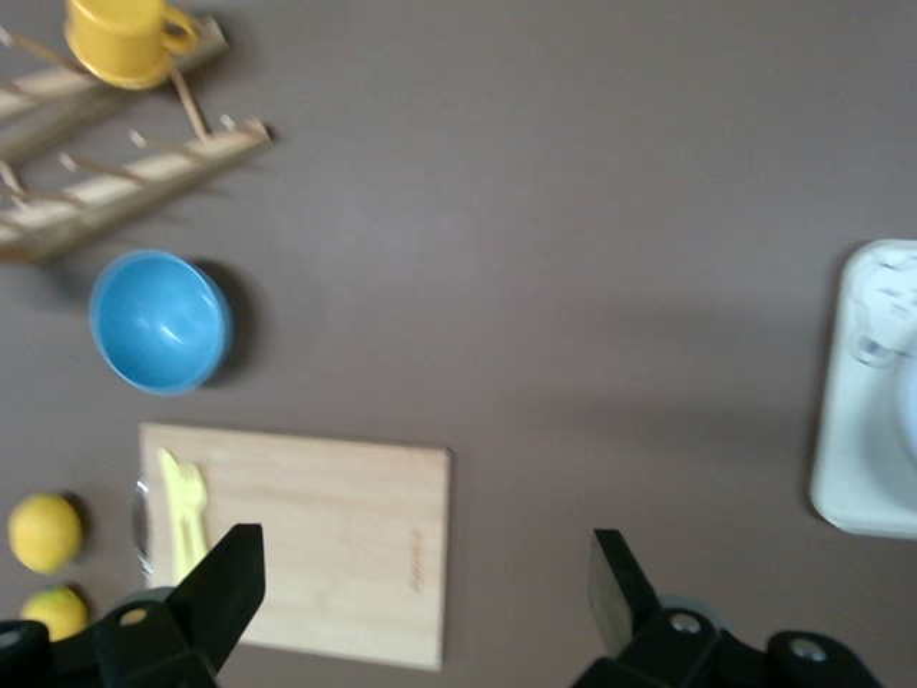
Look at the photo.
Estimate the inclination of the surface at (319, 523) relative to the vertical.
approximately 89°
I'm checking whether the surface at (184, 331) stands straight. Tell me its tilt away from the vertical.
approximately 87°
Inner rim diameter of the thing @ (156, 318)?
approximately 4.8 in
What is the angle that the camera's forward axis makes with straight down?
approximately 10°
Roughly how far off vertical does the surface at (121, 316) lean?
approximately 41°
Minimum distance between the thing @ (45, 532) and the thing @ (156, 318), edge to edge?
approximately 6.9 in
